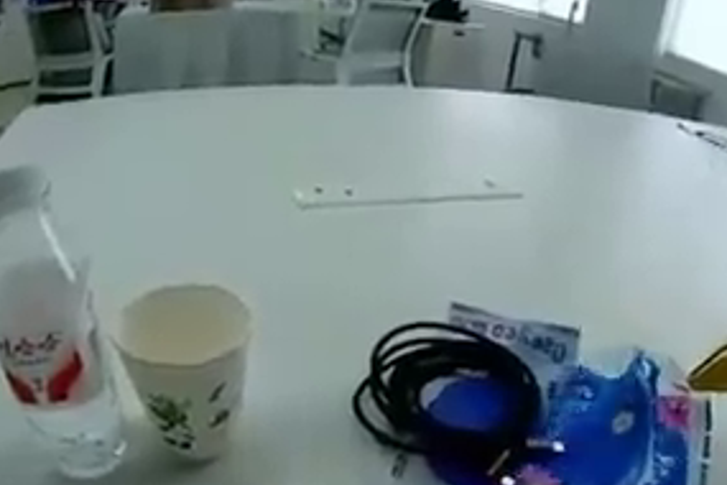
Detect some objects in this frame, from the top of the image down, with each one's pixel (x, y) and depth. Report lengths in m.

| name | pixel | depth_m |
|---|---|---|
| white office chair | [72, 47] | 2.004 |
| white paper cup | [182, 348] | 0.272 |
| coiled black cable | [406, 366] | 0.341 |

